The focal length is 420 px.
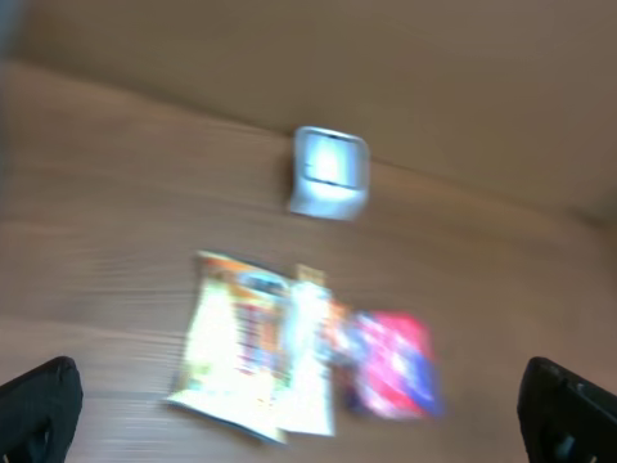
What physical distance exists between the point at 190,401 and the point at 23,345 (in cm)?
19.2

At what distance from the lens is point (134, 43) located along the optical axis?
1.848 feet

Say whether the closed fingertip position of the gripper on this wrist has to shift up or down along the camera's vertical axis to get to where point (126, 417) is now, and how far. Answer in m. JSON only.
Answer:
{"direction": "down", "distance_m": 0.172}

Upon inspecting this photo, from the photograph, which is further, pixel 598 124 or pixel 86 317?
pixel 598 124

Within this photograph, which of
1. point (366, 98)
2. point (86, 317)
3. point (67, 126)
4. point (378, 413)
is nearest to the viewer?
point (86, 317)

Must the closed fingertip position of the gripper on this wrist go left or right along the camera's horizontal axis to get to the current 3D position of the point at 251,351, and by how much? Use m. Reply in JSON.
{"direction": "left", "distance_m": 0.066}

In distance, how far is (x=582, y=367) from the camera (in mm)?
826

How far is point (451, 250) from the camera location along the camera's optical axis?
81.2cm

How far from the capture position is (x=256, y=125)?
0.720m

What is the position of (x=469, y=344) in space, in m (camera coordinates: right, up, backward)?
(0.276, -0.193, -0.725)

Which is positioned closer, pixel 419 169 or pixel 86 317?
pixel 86 317

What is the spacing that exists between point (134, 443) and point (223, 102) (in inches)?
19.58

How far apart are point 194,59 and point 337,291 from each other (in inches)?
15.88

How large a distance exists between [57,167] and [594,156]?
37.26 inches

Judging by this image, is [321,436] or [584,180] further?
[584,180]

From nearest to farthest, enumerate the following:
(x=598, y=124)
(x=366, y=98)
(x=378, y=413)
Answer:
(x=378, y=413), (x=366, y=98), (x=598, y=124)

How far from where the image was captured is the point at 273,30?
55.6 cm

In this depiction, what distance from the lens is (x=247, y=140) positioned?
71.2 cm

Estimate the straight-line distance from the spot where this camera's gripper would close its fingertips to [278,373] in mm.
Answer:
442

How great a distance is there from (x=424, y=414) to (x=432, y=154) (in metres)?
0.466

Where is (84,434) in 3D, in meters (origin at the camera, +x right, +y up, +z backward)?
(-0.237, -0.214, -0.428)

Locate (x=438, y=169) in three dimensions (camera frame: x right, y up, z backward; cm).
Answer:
(26.4, 12.7, -85.9)

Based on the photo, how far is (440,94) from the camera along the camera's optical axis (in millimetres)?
674

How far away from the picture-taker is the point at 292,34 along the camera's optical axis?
0.562 meters

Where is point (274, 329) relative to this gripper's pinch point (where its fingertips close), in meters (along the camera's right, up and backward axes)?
(-0.039, -0.091, -0.434)

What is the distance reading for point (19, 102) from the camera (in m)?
0.563

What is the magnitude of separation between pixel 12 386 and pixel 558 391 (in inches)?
3.88
